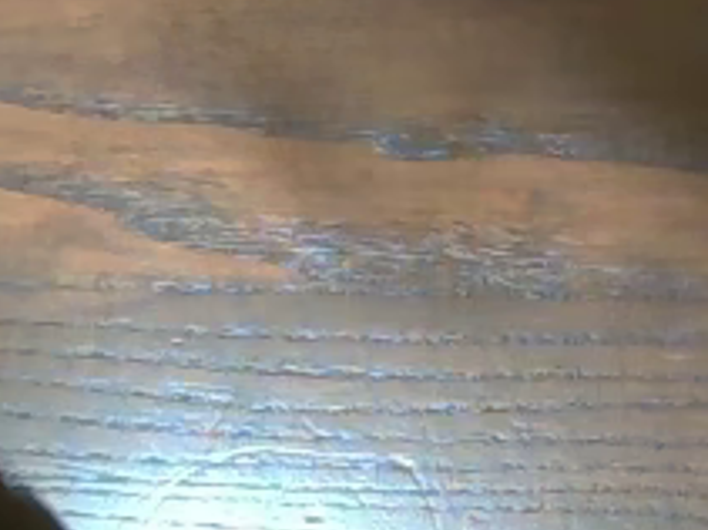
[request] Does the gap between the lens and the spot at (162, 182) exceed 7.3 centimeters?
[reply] yes
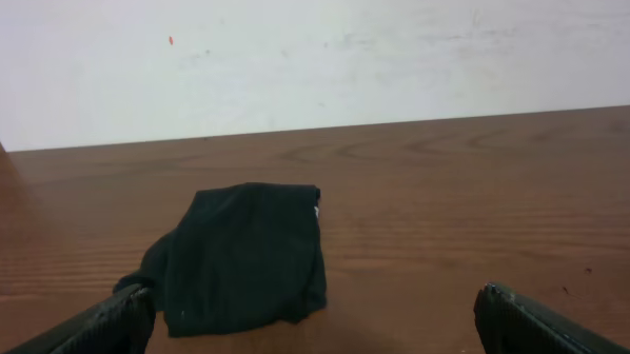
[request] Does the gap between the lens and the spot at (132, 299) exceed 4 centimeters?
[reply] yes
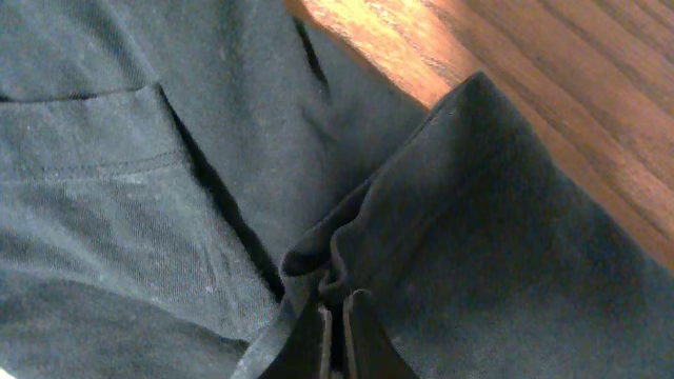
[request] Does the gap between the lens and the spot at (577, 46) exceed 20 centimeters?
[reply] no
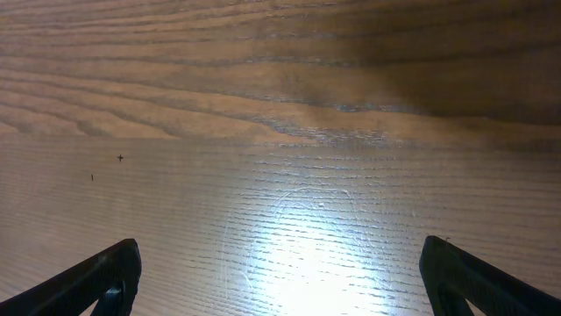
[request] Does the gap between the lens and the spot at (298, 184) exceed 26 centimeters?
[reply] no
